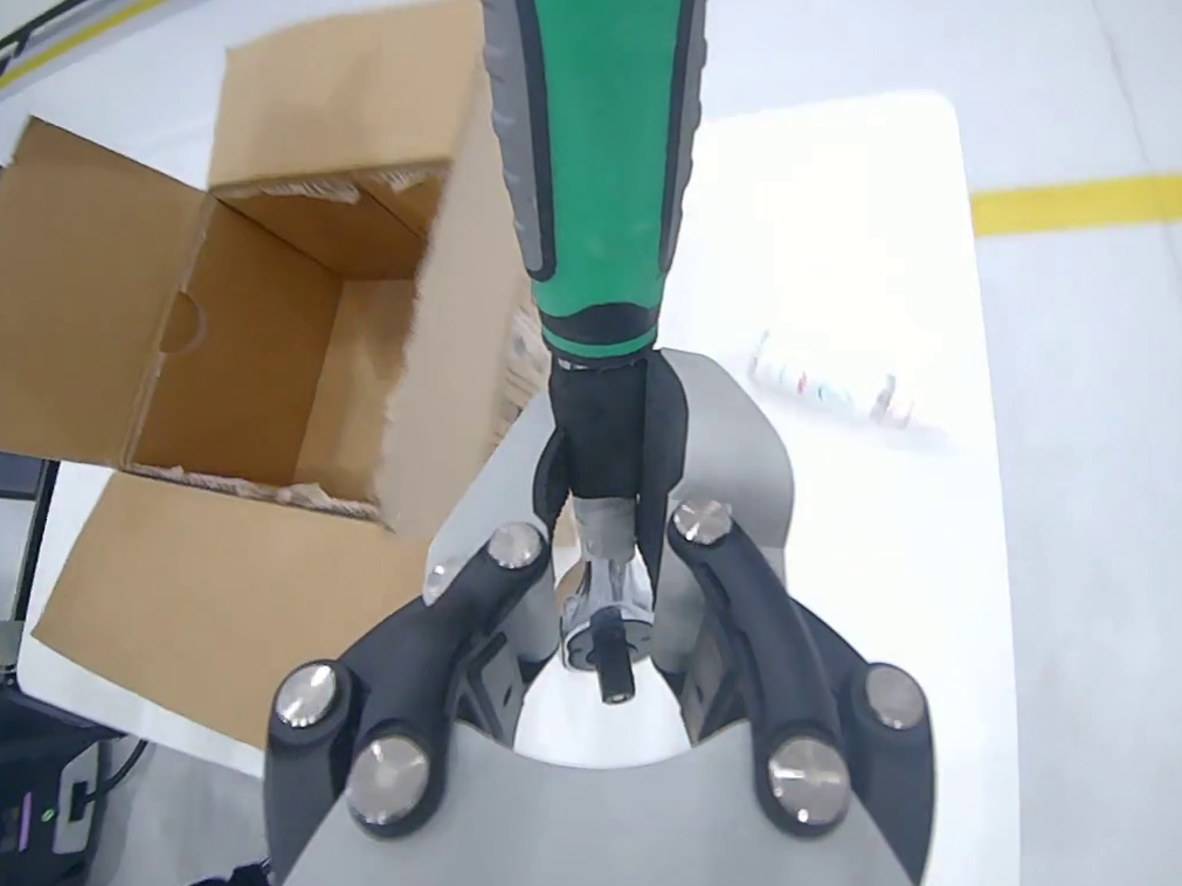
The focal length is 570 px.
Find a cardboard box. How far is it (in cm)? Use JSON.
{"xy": [219, 345], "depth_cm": 45.1}
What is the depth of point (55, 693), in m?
0.56
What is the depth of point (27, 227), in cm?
36.0
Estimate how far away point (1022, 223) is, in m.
0.96
